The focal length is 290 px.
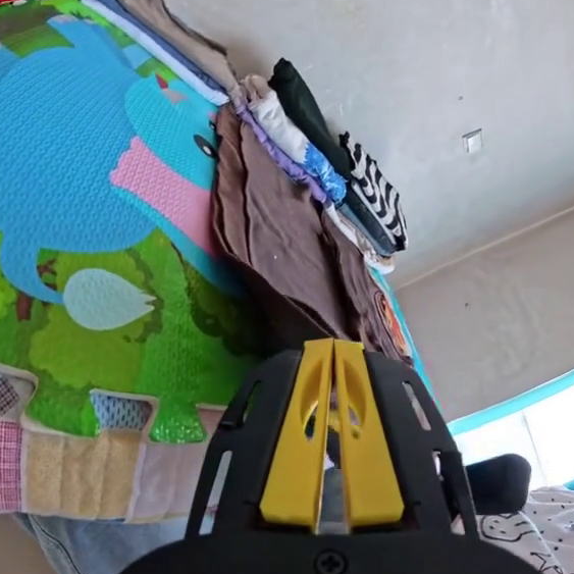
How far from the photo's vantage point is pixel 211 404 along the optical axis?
0.22 meters

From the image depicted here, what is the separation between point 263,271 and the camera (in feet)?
1.24

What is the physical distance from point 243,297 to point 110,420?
188 millimetres

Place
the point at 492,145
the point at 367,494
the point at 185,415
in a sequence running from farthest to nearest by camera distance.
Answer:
the point at 492,145 → the point at 185,415 → the point at 367,494

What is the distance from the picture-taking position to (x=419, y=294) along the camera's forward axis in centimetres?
215.8

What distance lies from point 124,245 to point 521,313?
230.0cm

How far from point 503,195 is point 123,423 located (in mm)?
2064

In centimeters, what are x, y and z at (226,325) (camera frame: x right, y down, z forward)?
(-5.8, 3.6, 27.4)

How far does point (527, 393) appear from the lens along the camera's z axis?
1432 millimetres

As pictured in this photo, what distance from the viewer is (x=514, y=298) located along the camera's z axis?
1.70m

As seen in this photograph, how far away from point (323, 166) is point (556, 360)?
2003mm

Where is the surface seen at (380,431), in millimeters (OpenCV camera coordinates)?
(26, 40, 71)

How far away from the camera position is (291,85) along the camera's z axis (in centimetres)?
63.7

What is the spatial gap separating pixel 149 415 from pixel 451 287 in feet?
7.57

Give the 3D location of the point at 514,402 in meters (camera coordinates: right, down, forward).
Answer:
(1.572, 0.756, 1.477)

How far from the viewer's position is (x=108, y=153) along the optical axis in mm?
238

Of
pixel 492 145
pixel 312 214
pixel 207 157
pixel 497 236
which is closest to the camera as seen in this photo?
pixel 207 157

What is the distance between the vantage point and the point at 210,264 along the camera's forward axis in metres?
0.30

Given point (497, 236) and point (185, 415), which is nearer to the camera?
point (185, 415)

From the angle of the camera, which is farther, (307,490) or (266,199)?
(266,199)

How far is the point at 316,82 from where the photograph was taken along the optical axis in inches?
35.80

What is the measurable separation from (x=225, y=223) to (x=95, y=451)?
0.869ft

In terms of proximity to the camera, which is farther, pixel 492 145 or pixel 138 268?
pixel 492 145
